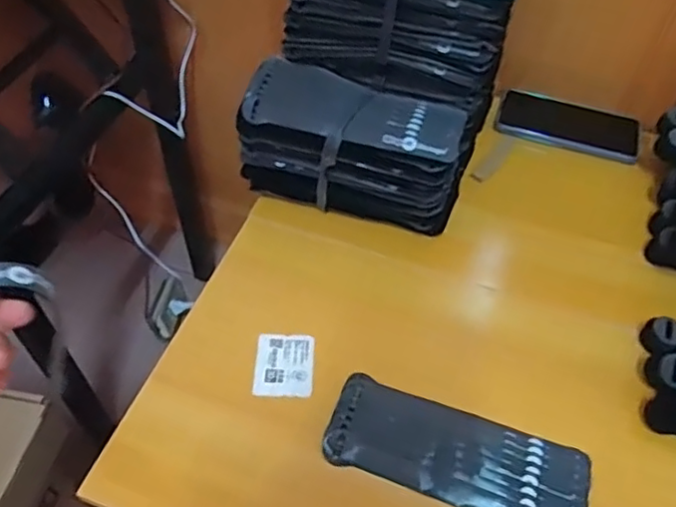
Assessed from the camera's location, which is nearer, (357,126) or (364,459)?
(364,459)

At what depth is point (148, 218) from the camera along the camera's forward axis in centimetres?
123.8

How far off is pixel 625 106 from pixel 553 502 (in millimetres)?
483

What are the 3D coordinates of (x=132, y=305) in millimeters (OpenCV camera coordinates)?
(-400, 102, 1185)

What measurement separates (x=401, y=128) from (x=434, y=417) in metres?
0.255

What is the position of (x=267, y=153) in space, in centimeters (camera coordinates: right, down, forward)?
(-6.9, -9.8, 59.9)

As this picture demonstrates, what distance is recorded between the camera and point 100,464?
467 mm

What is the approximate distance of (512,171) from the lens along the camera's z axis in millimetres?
681

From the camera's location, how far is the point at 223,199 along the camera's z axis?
1.072 metres

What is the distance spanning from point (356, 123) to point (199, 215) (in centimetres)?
57.4

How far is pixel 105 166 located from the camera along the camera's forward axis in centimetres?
112.8

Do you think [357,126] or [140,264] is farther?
[140,264]

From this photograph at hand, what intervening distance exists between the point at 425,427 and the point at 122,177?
87.7 cm

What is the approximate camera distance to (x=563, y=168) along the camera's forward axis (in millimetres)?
694

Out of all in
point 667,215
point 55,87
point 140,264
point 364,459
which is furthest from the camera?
point 140,264

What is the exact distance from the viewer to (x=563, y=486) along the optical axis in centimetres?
45.7

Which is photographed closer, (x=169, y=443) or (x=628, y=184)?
(x=169, y=443)

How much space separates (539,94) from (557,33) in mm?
75

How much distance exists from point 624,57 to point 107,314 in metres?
0.967

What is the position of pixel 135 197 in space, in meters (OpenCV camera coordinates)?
(-0.399, -0.111, 1.200)

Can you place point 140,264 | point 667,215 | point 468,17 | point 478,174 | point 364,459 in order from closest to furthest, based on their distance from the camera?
point 364,459
point 468,17
point 667,215
point 478,174
point 140,264

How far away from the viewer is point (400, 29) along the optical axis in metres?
0.554

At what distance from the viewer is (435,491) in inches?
18.25
